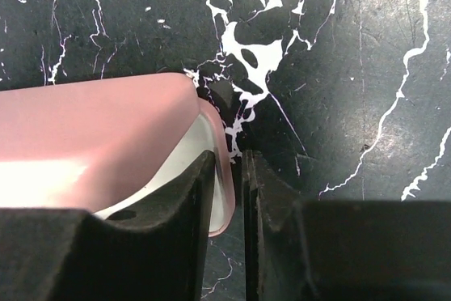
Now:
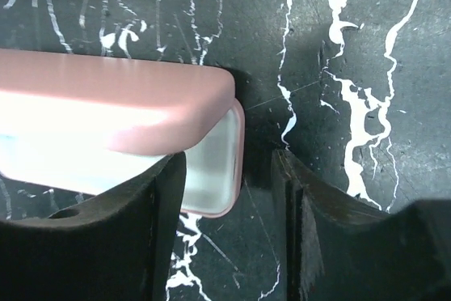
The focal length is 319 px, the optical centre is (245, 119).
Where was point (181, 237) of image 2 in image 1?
[238, 94]
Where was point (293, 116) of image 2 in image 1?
out of view
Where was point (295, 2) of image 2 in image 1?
out of view
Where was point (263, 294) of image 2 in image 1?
[328, 188]
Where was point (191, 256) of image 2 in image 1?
[245, 124]
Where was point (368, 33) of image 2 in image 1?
out of view
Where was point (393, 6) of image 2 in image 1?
out of view
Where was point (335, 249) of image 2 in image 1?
on the gripper
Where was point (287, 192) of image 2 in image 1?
on the gripper
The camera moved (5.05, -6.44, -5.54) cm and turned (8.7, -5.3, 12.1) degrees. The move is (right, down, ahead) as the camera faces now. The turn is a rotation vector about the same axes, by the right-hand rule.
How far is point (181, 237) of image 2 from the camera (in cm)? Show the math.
Same point in image 1: (238, 94)
Lens distortion: small
Without the rotation = (238, 94) rotated by (-8.7, 5.3, -12.1) degrees = (267, 141)
Shift in y = 141 − 237 = -96 px
Pixels from centre = 141 − 119 = 22 px
Depth = (focal length × move down − pixels from centre × move ahead) / shift = (319 × (-6.44) − 22 × (-5.54)) / (-96) = (-2054.36 − (-121.88)) / (-96) = -1932.48 / (-96) = 20.1 cm
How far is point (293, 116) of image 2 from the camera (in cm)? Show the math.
Same point in image 1: out of view, so can't triangulate
Estimated depth ≈ 16.7 cm
